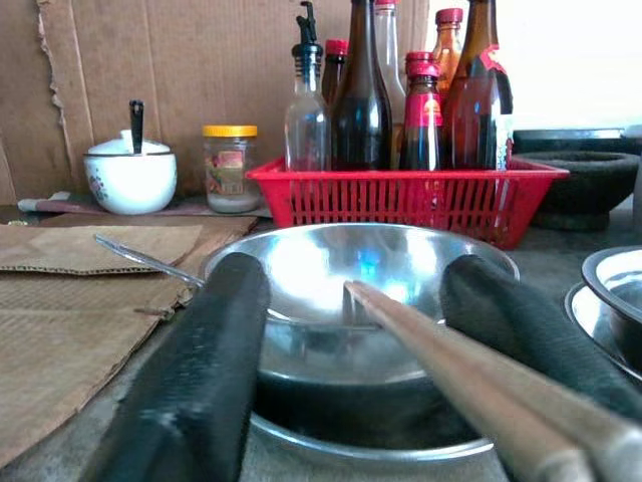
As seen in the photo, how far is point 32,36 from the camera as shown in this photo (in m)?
0.620

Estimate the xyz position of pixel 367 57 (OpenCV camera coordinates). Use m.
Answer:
(0.049, -0.187, 0.426)

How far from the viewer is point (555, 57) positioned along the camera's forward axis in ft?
1.895

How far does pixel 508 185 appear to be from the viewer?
387mm

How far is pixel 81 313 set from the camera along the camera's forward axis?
276 millimetres

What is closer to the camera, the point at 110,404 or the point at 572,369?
the point at 572,369

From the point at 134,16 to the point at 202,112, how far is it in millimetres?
162

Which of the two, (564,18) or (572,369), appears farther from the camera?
(564,18)

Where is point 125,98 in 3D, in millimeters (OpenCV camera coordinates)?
(-302, -213, 629)

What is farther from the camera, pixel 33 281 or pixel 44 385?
pixel 33 281

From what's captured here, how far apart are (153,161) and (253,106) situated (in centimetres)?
16.8

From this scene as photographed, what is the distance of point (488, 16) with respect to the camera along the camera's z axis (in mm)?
401

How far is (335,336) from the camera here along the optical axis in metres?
0.142

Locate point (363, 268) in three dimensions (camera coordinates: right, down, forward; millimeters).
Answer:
(26, 20, 246)

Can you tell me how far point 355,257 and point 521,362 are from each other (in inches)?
7.14

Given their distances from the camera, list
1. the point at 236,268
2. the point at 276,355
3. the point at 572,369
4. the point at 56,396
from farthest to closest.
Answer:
the point at 56,396 > the point at 276,355 > the point at 236,268 > the point at 572,369

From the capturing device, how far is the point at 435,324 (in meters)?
0.088

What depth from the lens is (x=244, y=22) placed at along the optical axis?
0.584 meters

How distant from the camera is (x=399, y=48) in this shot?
0.559 meters

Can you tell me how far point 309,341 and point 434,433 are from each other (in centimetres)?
6.3

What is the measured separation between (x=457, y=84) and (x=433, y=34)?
0.189 metres

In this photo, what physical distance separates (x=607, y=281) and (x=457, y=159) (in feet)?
0.735

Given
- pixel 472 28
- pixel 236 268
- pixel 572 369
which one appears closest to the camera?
pixel 572 369
